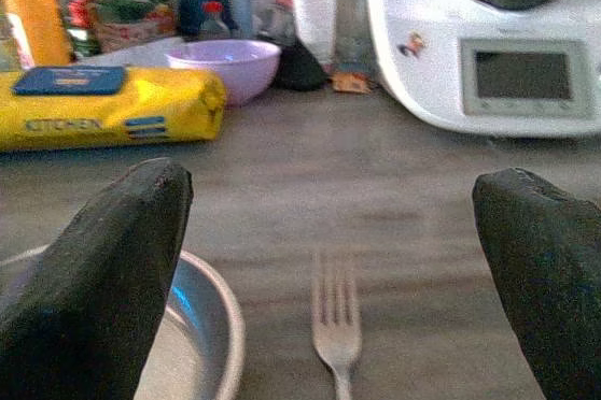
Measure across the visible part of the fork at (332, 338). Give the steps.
Physical size ≈ 2.4 cm
Edges: (311, 338), (362, 338)
Size in the image = 362 − 311 = 51 px
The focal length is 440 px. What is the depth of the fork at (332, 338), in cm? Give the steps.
Distance = focal length × physical size / size in the image = 440 × 2.4 / 51 = 20.7 cm
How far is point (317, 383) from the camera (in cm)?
18.3
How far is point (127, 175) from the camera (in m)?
0.083
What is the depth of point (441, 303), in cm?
22.5
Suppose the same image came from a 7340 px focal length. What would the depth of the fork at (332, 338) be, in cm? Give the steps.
Distance = focal length × physical size / size in the image = 7340 × 2.4 / 51 = 345.4 cm
